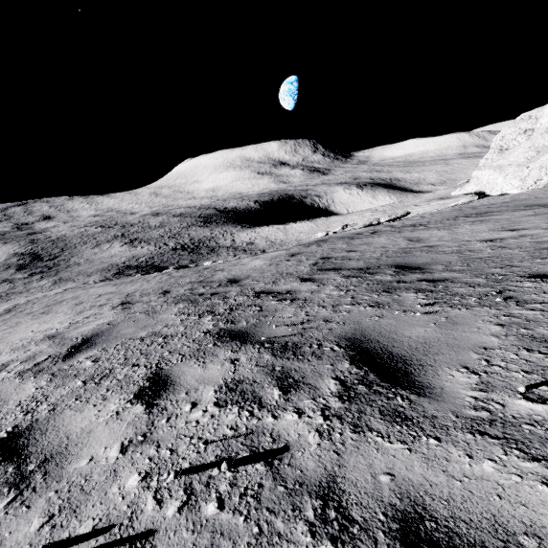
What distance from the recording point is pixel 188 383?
8.70 feet

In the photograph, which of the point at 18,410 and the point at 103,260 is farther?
the point at 103,260

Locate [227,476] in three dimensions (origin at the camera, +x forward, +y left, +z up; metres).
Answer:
(1.56, 0.25, -1.06)

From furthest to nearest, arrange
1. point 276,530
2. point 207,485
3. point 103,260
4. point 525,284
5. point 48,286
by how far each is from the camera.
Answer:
1. point 103,260
2. point 48,286
3. point 525,284
4. point 207,485
5. point 276,530

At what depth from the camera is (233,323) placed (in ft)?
13.7

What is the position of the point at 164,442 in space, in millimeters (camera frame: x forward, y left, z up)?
(1926, 711, -1090)

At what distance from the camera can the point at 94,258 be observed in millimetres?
56218

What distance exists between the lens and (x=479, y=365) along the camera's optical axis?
215 cm

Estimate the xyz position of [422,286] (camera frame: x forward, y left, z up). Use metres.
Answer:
(4.43, -2.10, -0.19)

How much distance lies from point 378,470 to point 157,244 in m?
65.9

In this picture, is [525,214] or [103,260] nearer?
[525,214]

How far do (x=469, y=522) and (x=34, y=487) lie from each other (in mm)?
2256

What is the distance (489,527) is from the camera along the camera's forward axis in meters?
1.13

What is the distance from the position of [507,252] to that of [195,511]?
6.77m

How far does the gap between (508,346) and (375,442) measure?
4.77 feet

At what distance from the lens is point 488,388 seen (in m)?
1.90

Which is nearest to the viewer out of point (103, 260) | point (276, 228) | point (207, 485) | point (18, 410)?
point (207, 485)

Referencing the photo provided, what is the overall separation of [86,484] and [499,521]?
79.0 inches

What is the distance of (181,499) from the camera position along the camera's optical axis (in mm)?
1471

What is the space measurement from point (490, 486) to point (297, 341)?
1979 millimetres

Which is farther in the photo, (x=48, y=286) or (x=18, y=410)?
(x=48, y=286)

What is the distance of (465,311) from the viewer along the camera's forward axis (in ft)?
10.5

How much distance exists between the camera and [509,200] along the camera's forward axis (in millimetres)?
16119
